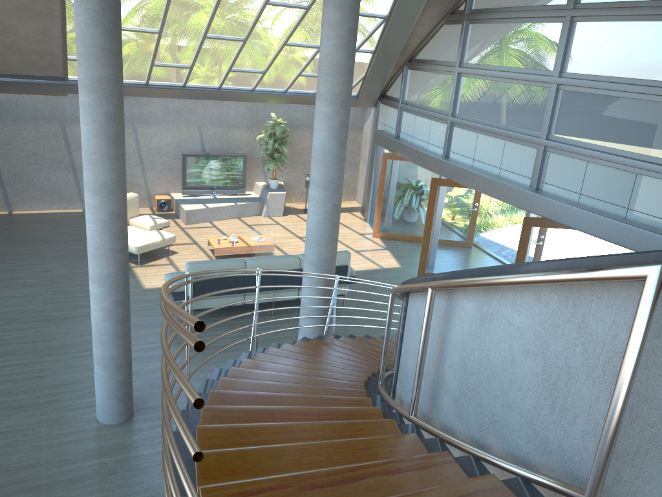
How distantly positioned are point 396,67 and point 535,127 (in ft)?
16.1

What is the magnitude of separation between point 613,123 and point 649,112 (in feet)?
1.64

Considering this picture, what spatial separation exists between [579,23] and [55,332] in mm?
8334

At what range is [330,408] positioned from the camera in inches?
123

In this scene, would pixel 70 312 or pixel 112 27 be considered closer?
pixel 112 27

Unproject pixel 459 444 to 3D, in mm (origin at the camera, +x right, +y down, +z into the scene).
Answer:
(532, 814, 2379)

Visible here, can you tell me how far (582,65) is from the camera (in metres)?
7.82

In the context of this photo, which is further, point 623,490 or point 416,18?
point 416,18

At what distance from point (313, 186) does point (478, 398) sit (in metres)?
4.19

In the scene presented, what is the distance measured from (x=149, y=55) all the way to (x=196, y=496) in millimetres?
10959

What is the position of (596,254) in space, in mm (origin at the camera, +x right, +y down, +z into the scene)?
(3918, 81, 8465)

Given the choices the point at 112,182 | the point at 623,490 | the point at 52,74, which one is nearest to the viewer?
the point at 623,490

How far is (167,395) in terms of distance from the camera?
152 cm

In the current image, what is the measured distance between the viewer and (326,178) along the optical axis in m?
6.25

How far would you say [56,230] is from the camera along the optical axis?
38.9ft

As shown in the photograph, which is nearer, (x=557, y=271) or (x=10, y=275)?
(x=557, y=271)

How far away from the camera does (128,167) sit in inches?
533

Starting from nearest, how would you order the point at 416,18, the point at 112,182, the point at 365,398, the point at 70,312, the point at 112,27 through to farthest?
the point at 365,398, the point at 112,27, the point at 112,182, the point at 70,312, the point at 416,18

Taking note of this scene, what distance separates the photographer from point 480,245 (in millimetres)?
10805

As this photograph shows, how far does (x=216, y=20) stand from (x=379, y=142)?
16.4 ft

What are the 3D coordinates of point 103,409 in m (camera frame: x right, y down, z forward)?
(-2.42, 1.71, 6.10)

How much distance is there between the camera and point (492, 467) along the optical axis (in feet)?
7.72

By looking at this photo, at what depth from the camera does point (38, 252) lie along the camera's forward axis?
10.6m
